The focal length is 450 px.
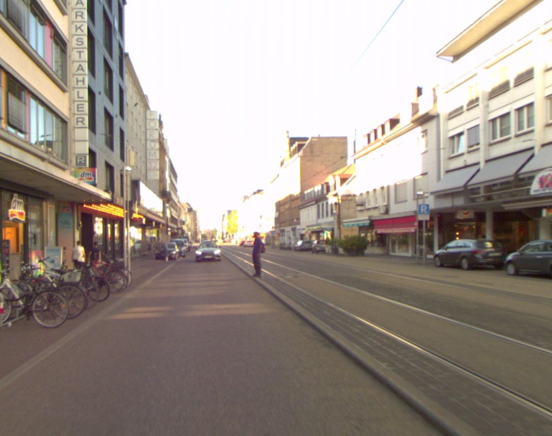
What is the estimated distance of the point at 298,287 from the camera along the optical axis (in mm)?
14668

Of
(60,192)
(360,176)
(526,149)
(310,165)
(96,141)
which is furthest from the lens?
(310,165)

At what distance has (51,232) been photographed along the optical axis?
17167 millimetres

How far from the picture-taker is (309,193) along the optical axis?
78.5 metres

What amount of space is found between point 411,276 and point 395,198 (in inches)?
883

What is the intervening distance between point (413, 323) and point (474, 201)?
24437 millimetres

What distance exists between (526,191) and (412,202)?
12454 millimetres

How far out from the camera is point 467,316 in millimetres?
9628

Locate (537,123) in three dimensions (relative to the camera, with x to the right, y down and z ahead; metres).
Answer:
(12.62, -4.59, 25.28)

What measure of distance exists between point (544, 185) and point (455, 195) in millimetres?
8655

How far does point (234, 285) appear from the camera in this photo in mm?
16200

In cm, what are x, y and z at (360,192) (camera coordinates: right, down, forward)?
(840, -256, 5045)

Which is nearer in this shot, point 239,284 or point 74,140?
point 239,284

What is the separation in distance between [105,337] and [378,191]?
133ft

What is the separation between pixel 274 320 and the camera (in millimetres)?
9244

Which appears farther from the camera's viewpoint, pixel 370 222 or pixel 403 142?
pixel 370 222

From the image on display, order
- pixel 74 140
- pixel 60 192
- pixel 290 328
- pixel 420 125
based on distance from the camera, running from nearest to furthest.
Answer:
pixel 290 328 < pixel 60 192 < pixel 74 140 < pixel 420 125

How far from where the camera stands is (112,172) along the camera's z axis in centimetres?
2936

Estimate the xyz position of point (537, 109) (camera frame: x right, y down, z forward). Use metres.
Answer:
(12.61, -5.27, 25.32)

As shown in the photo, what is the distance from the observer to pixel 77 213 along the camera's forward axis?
2099cm

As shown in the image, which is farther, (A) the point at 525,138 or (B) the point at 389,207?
(B) the point at 389,207

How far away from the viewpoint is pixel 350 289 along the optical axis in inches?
559

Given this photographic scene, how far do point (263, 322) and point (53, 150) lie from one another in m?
13.6
